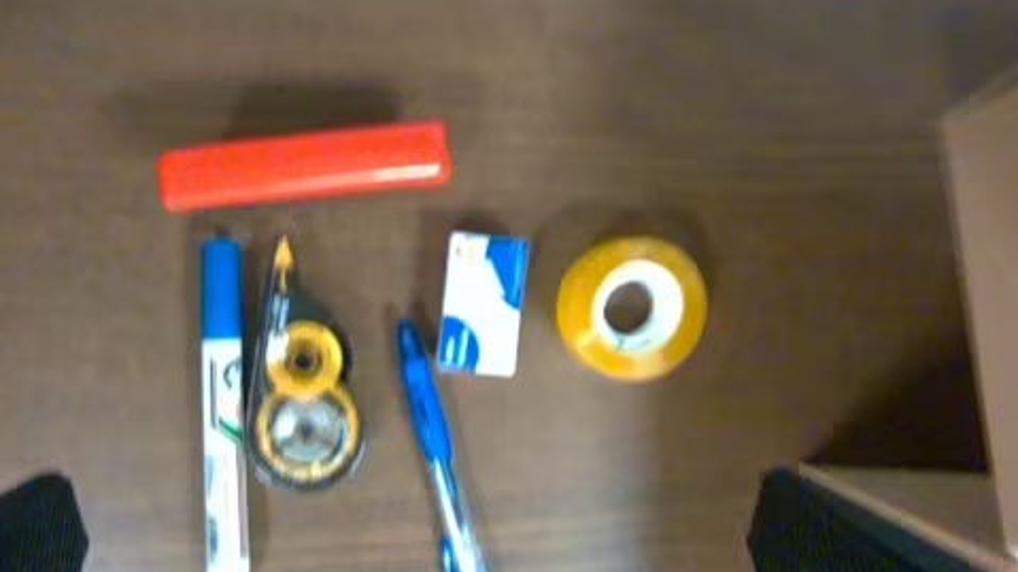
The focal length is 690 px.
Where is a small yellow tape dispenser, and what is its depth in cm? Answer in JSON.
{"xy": [302, 405], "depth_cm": 26.9}
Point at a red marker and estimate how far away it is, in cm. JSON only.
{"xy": [302, 169], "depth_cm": 24.9}
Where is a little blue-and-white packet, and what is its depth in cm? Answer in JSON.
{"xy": [485, 303], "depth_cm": 27.0}
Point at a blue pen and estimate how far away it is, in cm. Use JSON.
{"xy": [436, 462], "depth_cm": 27.7}
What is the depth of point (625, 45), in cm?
29.2
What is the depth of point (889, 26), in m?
0.299
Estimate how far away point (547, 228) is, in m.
0.289
